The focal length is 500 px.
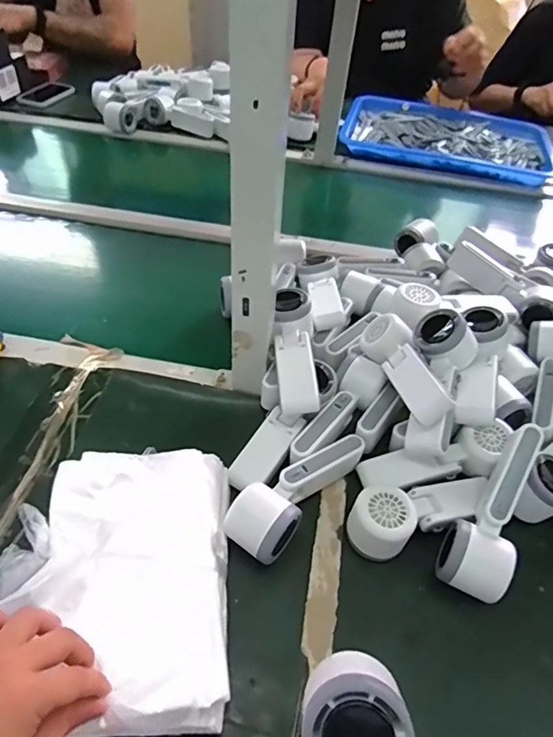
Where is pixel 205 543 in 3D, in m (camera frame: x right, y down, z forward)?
(-0.062, 0.154, 0.442)

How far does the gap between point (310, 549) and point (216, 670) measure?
0.470ft

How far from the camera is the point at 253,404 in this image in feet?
1.907

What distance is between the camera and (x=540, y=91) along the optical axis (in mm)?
1331

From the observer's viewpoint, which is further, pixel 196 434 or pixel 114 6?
pixel 114 6

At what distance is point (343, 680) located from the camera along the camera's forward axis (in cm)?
27.1

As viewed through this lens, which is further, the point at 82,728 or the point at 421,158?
the point at 421,158

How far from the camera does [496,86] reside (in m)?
1.434

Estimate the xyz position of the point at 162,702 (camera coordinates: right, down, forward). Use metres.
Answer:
(-0.080, 0.237, 0.356)

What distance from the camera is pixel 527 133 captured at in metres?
1.198

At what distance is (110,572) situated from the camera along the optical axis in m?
0.407

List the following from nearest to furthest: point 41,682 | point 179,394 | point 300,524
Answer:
1. point 41,682
2. point 300,524
3. point 179,394

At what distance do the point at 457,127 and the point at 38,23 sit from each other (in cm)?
108.7

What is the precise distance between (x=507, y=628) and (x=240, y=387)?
0.362 meters

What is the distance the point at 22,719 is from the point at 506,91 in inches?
66.53

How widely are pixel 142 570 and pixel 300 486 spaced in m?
0.160

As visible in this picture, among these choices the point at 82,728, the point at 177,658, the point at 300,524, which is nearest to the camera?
the point at 82,728

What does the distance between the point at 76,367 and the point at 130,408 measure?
0.362 feet

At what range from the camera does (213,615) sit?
0.408 m

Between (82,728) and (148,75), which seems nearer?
(82,728)

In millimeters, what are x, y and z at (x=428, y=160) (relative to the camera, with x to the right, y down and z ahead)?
(324, -443, 1071)

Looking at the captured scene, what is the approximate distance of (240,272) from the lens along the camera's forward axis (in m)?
0.481

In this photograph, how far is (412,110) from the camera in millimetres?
1251
